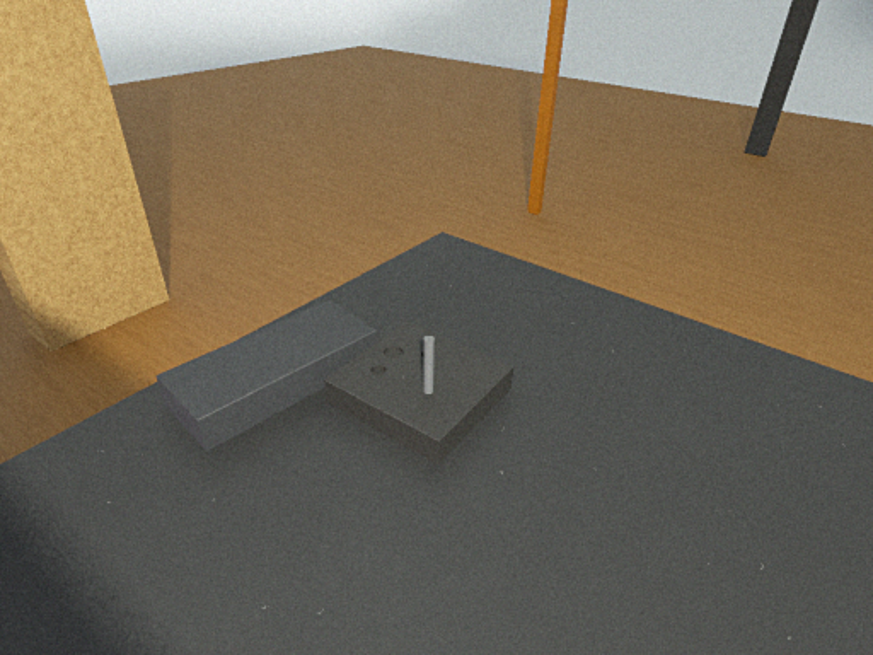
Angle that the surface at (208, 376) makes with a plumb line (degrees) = 90°
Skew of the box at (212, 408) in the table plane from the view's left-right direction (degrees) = 45°
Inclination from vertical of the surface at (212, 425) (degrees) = 1°
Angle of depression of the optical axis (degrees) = 34°
